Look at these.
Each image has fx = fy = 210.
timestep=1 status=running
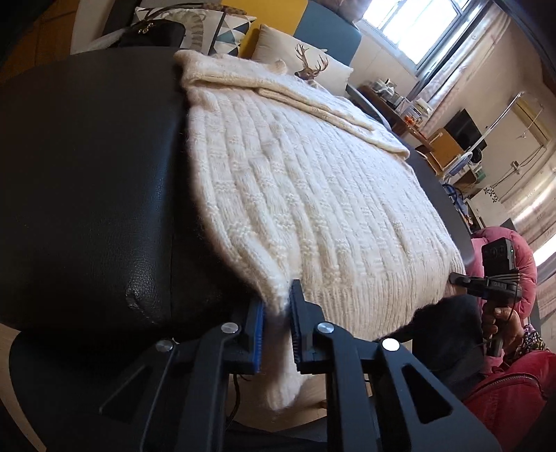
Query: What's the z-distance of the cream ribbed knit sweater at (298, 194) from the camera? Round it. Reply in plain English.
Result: The depth is 18 centimetres.
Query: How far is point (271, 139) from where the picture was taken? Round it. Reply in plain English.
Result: It's about 21 centimetres away.
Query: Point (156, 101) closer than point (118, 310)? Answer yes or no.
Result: no
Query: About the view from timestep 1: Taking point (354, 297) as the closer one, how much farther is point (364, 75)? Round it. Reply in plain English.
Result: That's about 99 centimetres.
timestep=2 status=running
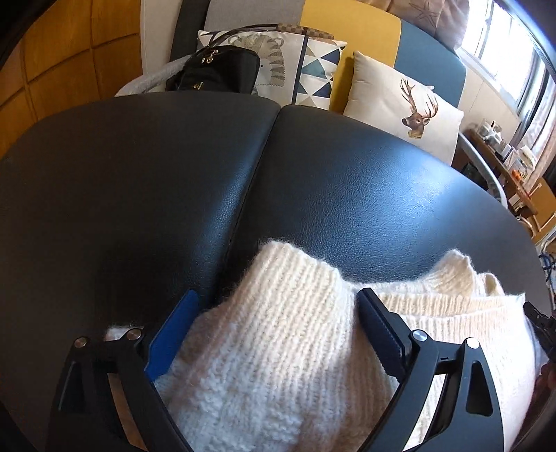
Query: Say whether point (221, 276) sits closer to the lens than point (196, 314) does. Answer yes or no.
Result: no
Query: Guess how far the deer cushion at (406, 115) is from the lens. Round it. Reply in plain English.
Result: Depth: 55 centimetres.
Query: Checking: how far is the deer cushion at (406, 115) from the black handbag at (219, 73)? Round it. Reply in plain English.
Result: 63 centimetres
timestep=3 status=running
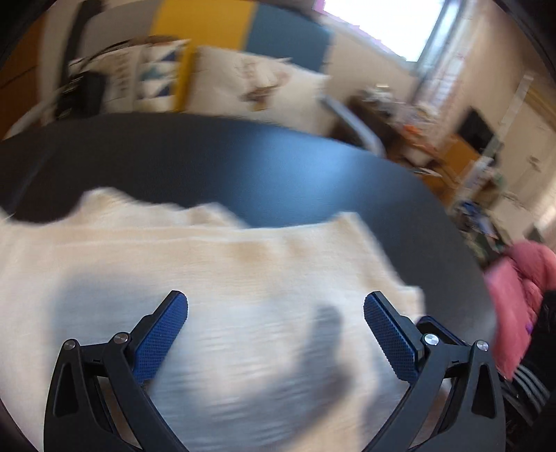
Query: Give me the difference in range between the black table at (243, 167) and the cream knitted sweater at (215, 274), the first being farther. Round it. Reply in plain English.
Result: Approximately 13 centimetres.
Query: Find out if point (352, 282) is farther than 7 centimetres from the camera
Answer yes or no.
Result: yes
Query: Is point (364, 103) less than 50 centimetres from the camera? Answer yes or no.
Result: no
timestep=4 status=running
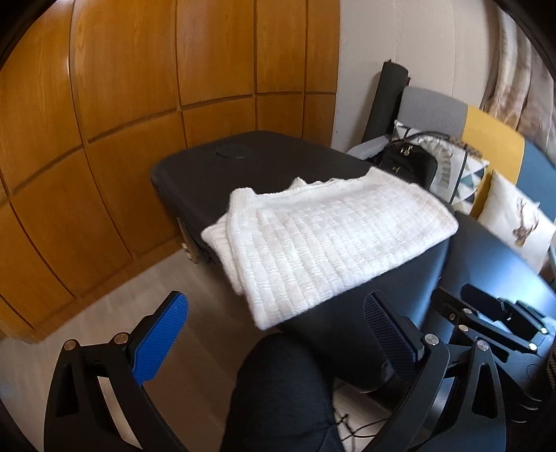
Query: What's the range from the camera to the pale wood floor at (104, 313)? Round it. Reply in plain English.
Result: Its depth is about 70 centimetres.
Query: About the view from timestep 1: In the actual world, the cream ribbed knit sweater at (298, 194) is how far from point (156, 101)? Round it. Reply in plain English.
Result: They're about 20 centimetres apart.
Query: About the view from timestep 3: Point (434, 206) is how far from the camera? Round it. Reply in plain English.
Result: I'd estimate 43 centimetres.
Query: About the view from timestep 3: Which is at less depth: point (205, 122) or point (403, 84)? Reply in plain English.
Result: Going with point (205, 122).
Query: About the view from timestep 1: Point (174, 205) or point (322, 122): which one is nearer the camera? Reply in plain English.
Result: Looks like point (174, 205).
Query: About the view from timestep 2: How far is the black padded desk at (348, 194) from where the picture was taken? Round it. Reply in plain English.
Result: Looks like 19 centimetres.
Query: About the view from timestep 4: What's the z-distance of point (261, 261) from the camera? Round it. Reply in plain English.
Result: Somewhere near 29 centimetres.
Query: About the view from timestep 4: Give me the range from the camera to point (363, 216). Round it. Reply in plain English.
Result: Point (363, 216) sits about 35 centimetres away.
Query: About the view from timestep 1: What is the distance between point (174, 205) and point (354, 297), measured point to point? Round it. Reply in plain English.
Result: 15 centimetres or so.
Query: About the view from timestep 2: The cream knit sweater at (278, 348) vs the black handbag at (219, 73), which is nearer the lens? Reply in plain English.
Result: That's the cream knit sweater.
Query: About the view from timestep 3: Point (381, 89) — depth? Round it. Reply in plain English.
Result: It's roughly 101 centimetres from the lens.
